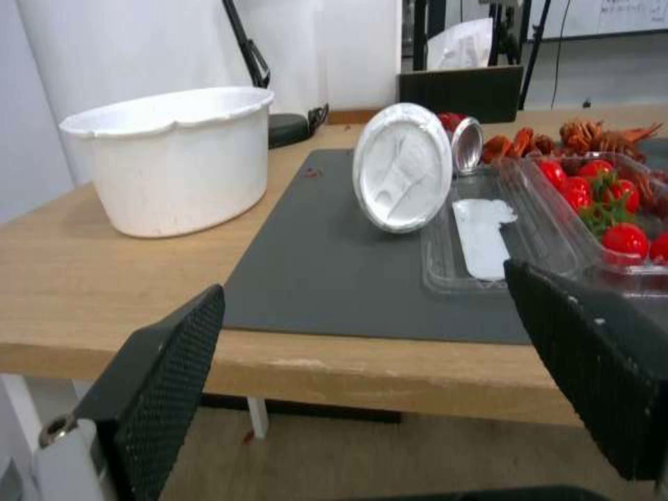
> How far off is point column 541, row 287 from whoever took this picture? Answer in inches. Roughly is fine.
Looks like 4 inches.
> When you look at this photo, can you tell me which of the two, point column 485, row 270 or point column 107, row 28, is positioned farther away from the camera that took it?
I think point column 107, row 28.
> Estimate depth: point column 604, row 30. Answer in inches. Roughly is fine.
Roughly 84 inches.
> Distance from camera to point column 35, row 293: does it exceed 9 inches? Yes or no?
yes
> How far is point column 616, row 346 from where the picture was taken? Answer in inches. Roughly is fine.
The depth is 3 inches.
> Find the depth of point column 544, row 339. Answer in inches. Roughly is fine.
About 4 inches.
